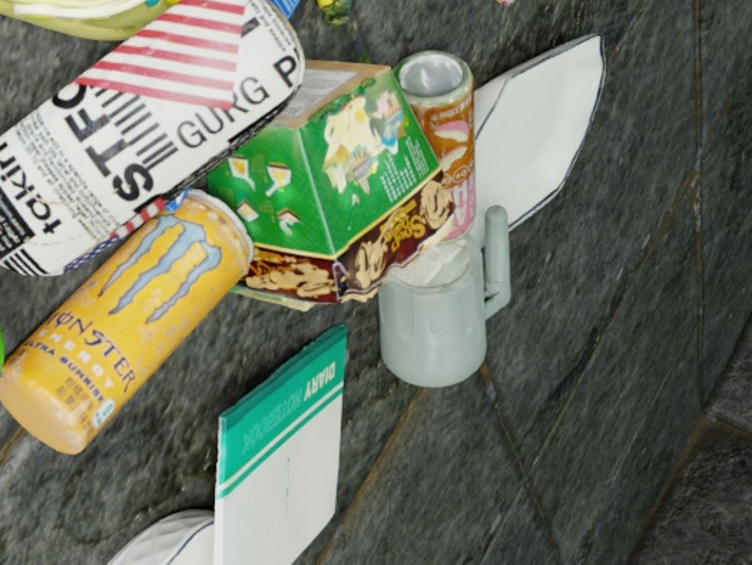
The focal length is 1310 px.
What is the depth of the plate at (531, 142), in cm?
110.5
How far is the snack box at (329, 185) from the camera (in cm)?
73.6
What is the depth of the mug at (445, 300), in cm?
101.0
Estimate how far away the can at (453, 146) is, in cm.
93.2
